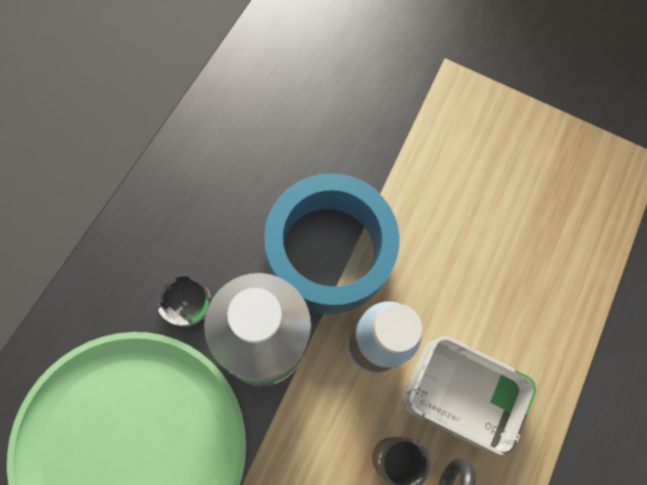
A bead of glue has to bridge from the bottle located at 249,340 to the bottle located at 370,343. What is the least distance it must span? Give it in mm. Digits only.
34
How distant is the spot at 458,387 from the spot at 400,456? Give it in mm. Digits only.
71
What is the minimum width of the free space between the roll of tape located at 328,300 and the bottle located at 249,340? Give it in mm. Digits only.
6
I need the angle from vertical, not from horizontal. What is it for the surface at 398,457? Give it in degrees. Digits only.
90
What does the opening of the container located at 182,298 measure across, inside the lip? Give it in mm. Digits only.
35
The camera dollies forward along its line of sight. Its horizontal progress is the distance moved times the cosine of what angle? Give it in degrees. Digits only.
75
